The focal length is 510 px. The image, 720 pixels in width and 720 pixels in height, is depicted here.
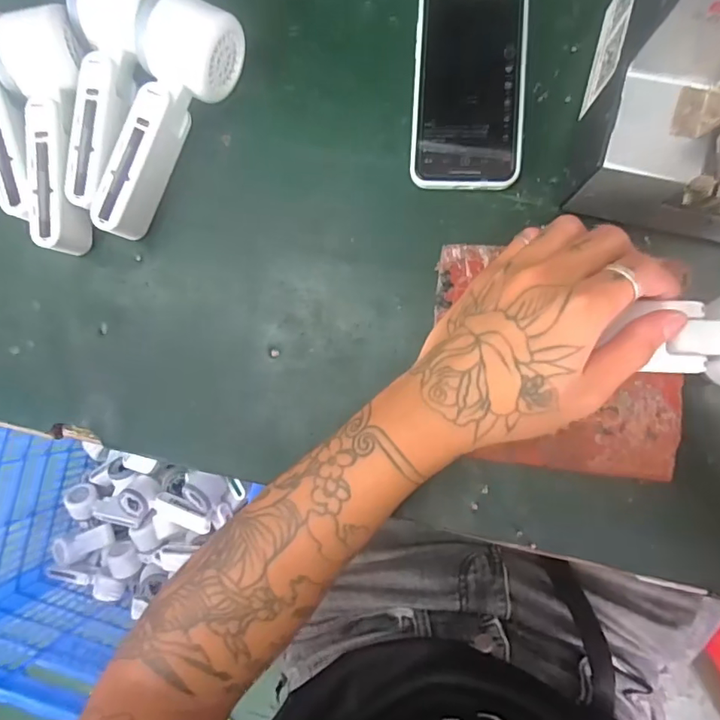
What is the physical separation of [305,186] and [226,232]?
2.61 inches

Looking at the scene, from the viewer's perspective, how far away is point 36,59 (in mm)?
342

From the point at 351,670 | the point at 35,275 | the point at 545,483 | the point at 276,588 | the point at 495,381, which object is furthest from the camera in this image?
the point at 351,670

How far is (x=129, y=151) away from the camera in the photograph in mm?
339

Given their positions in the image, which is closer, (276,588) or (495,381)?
(495,381)

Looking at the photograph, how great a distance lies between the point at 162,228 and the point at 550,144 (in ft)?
0.936

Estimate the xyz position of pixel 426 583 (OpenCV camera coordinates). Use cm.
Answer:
(5.9, 20.0, 46.9)

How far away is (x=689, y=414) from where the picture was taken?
1.120 ft

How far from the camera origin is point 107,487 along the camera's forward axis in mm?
996

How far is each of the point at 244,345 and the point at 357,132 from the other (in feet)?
0.564

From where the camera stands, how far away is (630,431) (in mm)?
307

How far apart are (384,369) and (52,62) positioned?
0.314m

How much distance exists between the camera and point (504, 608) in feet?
1.475

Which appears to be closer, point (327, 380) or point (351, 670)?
point (327, 380)

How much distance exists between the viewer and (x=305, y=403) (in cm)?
36.5

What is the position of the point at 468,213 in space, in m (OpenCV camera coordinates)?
(0.075, -0.102, 0.358)

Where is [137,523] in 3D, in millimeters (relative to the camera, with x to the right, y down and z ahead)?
(-411, 301, 941)

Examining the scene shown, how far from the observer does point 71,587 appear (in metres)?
0.995

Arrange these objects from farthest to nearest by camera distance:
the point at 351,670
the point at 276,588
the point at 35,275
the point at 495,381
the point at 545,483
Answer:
the point at 351,670 > the point at 35,275 > the point at 545,483 > the point at 276,588 > the point at 495,381

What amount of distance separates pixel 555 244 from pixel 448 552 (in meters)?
0.323

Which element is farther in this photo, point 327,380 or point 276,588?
point 327,380

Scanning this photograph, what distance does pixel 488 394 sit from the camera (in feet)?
0.850

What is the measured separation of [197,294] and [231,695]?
25.7 cm
